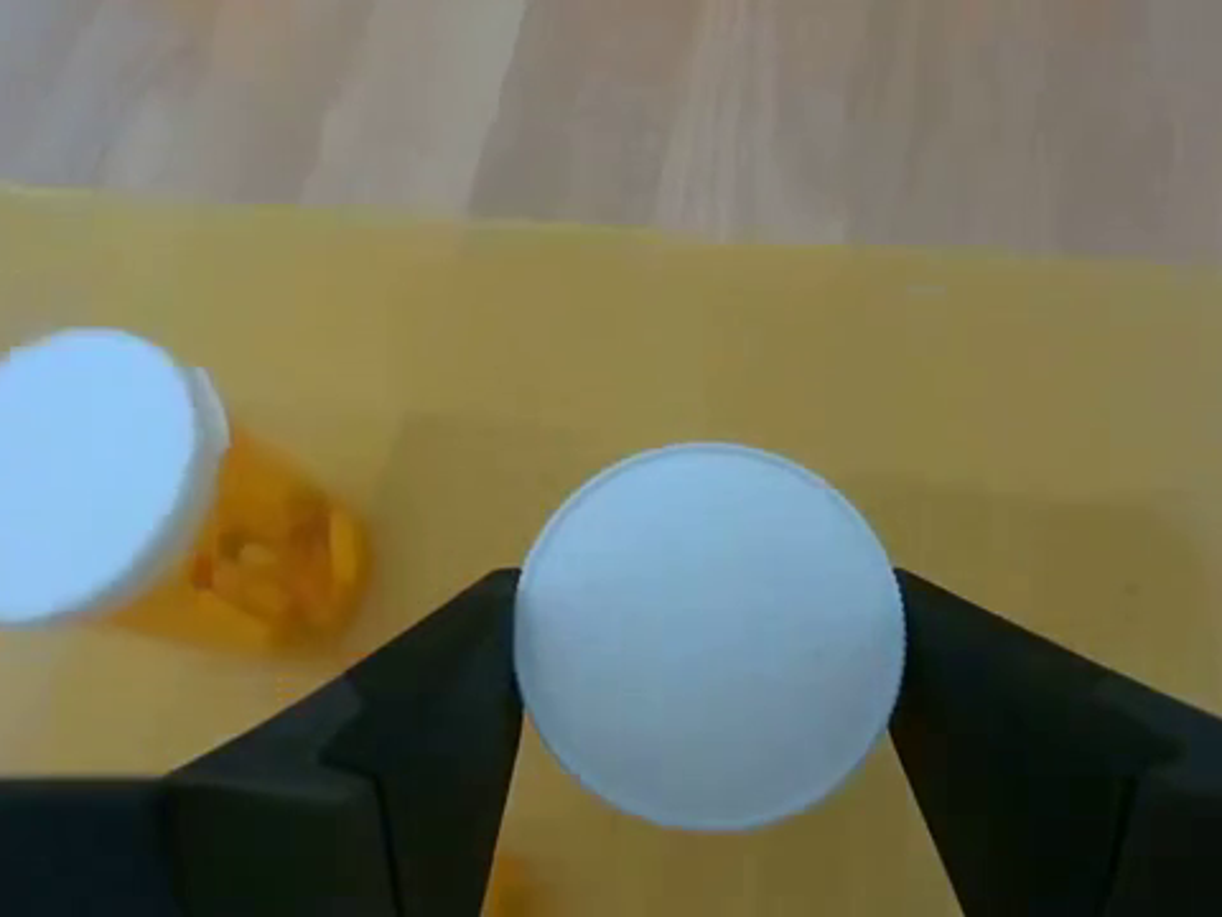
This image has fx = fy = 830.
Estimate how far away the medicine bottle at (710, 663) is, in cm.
9.5
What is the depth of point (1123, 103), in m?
0.193
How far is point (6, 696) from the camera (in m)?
0.177
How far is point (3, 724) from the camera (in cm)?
17.5
